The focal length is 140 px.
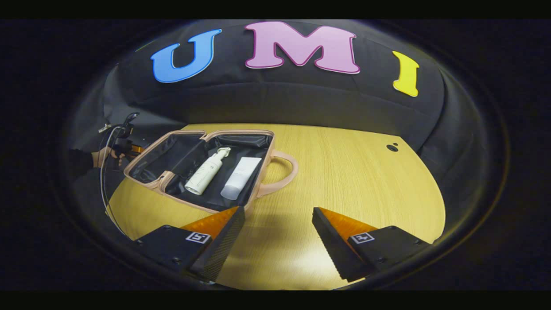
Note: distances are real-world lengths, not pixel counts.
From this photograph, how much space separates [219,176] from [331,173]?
12.12 inches

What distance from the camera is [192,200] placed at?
0.27 m

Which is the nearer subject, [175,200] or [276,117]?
[175,200]

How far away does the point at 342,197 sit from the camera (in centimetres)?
27.4

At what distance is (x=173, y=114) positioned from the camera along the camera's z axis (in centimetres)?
48.6

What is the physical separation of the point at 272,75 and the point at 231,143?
1.004ft

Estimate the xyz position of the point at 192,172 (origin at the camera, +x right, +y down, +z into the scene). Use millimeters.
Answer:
(-249, 56, 343)

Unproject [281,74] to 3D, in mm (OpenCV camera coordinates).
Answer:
(18, -308, 362)

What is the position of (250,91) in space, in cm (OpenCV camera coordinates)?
(-9.2, -26.8, 43.3)

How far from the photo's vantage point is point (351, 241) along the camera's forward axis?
0.191ft

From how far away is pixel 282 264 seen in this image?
0.16 metres

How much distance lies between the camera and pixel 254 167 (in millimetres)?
358

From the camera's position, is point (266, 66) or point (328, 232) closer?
point (328, 232)

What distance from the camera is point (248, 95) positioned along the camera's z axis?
45.1 centimetres

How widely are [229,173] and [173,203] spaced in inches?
8.00

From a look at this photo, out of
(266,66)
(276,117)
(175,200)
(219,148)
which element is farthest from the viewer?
(276,117)

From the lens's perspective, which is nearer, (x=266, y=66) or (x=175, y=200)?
(x=175, y=200)

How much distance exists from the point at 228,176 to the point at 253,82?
0.36 m

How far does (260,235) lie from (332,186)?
212mm

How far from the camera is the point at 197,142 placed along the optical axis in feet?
1.27

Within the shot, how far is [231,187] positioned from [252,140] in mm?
191

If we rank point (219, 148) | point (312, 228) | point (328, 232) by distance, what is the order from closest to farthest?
point (328, 232) < point (312, 228) < point (219, 148)

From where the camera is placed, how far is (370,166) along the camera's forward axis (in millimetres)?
355
